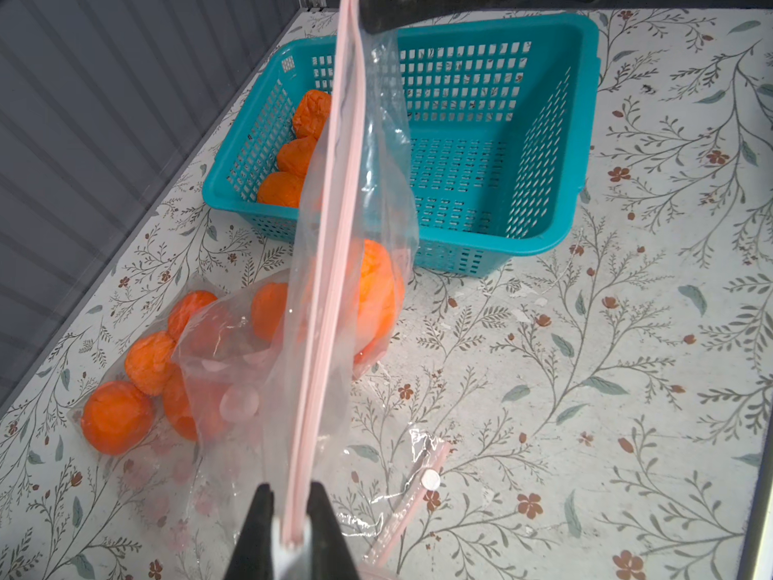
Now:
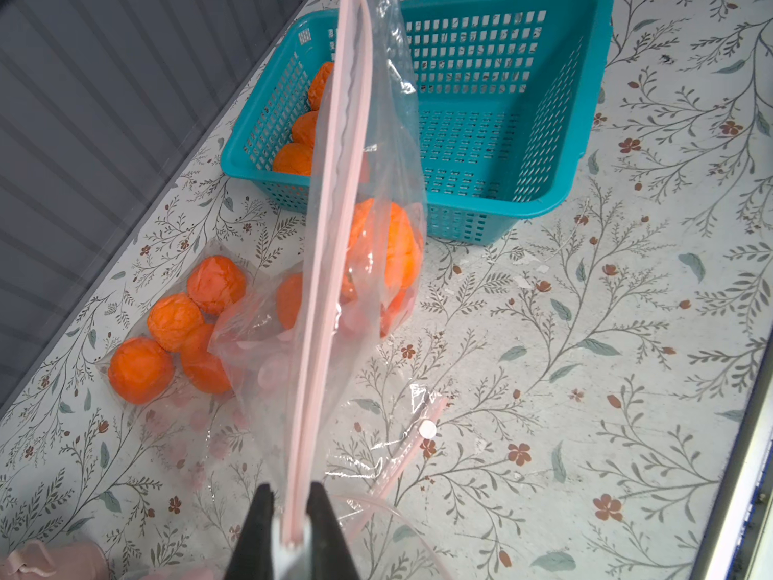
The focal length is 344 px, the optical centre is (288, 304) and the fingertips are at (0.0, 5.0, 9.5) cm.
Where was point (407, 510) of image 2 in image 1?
[412, 572]
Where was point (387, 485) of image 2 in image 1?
[389, 543]
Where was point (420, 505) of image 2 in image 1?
[426, 566]
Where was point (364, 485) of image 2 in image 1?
[364, 544]
